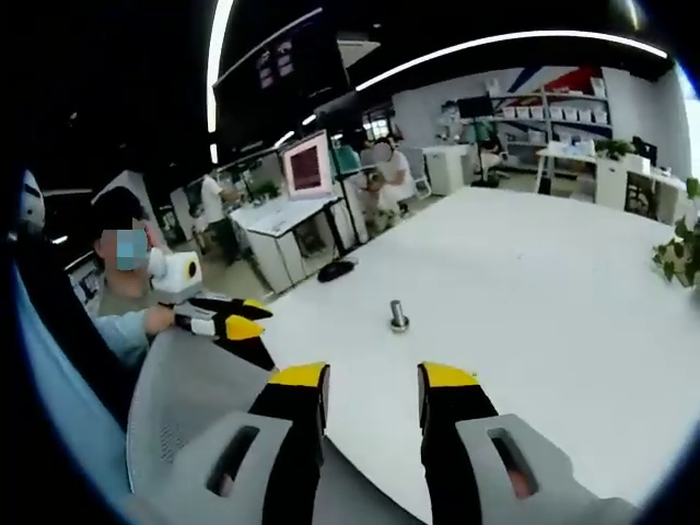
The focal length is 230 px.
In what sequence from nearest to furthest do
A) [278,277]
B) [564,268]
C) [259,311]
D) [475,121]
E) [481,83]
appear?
[259,311] → [564,268] → [278,277] → [475,121] → [481,83]

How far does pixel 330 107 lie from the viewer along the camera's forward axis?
1.751 meters

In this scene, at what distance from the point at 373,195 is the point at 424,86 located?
13.474ft

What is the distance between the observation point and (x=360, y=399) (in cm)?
32.1

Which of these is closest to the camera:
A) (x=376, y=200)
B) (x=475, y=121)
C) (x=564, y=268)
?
(x=564, y=268)

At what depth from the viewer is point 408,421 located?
0.269 m

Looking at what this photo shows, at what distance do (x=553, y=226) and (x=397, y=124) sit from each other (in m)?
5.331

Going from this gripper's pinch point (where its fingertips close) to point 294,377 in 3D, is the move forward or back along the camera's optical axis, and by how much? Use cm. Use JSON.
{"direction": "back", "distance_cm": 4.1}

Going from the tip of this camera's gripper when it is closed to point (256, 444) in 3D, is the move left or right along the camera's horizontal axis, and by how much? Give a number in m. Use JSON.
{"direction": "left", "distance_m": 0.043}

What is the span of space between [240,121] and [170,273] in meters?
4.682

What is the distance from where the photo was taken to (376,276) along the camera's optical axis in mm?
626

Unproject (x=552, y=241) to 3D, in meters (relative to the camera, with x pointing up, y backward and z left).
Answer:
(0.063, -0.526, -0.556)

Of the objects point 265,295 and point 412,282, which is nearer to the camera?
point 412,282

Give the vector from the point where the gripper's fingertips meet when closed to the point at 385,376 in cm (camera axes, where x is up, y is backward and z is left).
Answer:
(-13.5, -22.2, -2.0)

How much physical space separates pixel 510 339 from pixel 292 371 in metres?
0.382

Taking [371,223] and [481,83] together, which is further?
[481,83]

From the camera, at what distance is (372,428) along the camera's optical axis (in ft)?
0.895

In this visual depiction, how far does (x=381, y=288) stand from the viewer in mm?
574

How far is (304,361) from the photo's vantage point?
16.54 inches

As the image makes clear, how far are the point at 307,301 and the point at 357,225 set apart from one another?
6.353 ft

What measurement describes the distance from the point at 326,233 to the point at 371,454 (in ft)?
8.020

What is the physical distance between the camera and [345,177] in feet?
6.589

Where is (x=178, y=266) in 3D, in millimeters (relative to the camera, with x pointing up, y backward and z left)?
(-6, -255, 272)

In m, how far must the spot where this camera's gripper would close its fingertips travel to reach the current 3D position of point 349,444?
0.243

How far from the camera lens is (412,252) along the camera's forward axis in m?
0.691

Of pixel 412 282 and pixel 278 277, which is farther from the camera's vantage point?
pixel 278 277

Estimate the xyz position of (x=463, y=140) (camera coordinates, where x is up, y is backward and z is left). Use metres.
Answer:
(2.396, -3.836, -1.906)
